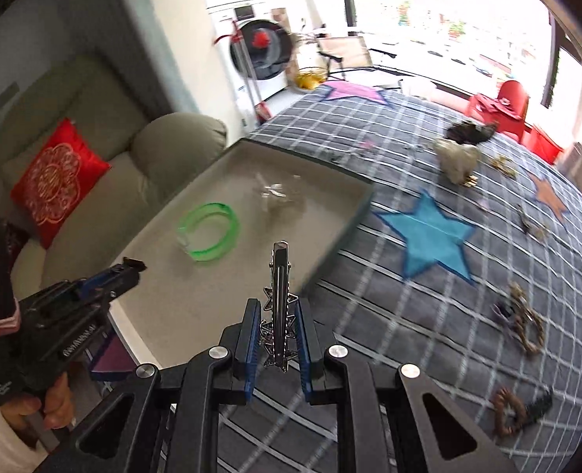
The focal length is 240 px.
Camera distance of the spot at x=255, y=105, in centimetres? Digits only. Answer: 123.0
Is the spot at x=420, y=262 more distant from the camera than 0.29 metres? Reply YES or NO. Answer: NO
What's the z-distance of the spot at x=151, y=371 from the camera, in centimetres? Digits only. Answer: 5.7
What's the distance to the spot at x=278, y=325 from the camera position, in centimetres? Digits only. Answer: 10.6
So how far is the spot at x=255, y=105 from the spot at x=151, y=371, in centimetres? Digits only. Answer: 142.6
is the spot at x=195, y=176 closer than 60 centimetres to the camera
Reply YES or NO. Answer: YES
